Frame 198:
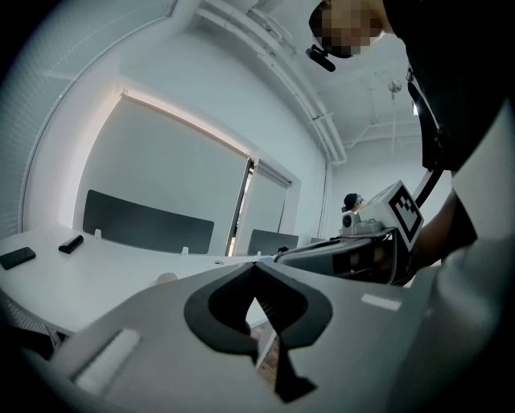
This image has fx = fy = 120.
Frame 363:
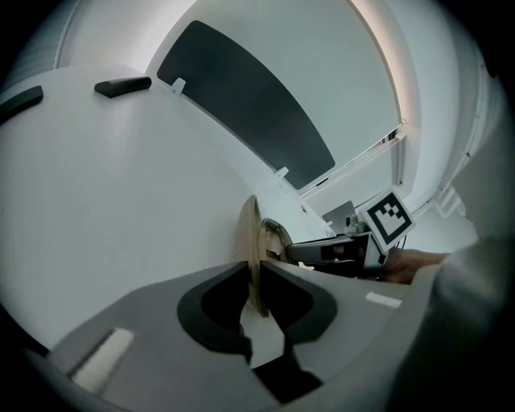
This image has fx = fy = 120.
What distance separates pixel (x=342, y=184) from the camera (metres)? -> 0.94 meters
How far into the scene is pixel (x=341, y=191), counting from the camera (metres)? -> 1.01 meters
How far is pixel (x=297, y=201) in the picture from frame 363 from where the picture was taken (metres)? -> 0.58 meters
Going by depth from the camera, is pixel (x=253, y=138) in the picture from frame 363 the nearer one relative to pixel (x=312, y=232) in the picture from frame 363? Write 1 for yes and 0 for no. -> 1
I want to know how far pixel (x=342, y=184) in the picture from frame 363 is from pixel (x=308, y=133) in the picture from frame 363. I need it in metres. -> 0.78 meters
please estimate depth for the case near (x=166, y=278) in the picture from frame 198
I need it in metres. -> 0.31 meters
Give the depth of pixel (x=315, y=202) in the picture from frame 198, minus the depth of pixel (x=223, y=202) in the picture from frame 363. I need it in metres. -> 1.94 meters
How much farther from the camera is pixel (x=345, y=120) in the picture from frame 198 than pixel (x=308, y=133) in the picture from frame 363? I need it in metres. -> 1.66 meters
